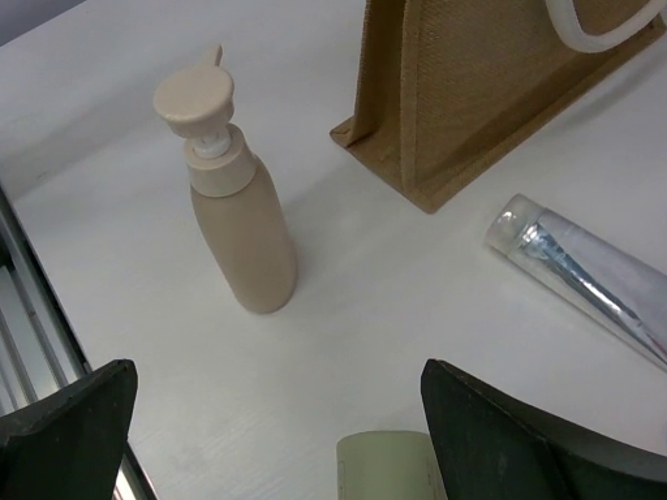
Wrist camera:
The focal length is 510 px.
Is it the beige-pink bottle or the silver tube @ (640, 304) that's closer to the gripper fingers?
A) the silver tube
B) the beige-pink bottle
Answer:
B
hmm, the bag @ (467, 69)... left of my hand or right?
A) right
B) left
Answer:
A
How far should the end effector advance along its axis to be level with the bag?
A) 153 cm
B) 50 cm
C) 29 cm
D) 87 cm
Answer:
C
